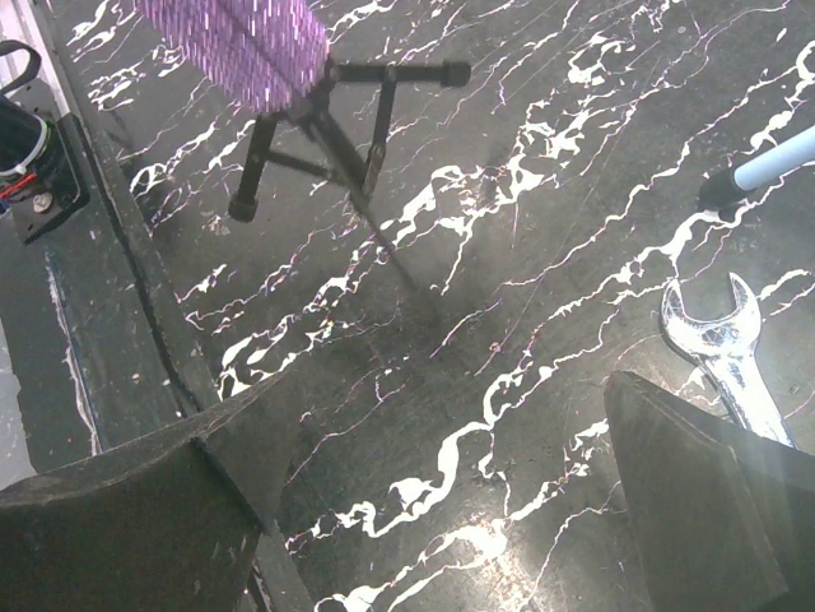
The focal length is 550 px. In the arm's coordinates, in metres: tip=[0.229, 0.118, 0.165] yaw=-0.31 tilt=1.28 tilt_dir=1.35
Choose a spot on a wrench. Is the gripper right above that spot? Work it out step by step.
Wrench: pixel (715, 343)
Spot straight below the gripper: (538, 458)
Error right in the picture ≈ 0.093 m
Error up in the picture ≈ 0.050 m
Picture right, in the arm's axes = (cos(yaw), sin(yaw)) = (cos(-0.31), sin(-0.31)) = (0.952, -0.305)
Picture up, in the arm's axes = (-sin(yaw), cos(yaw)) = (0.305, 0.952)
Move = error right × picture right + error up × picture up = 0.093 × (0.952, -0.305) + 0.050 × (0.305, 0.952) = (0.104, 0.019) m
New position = tip + move = (0.229, 0.118) + (0.104, 0.019) = (0.333, 0.137) m
Distance to move = √(0.104² + 0.019²) = 0.106 m
Lined up (within 0.02 m)? 0.106 ≥ 0.02, so no
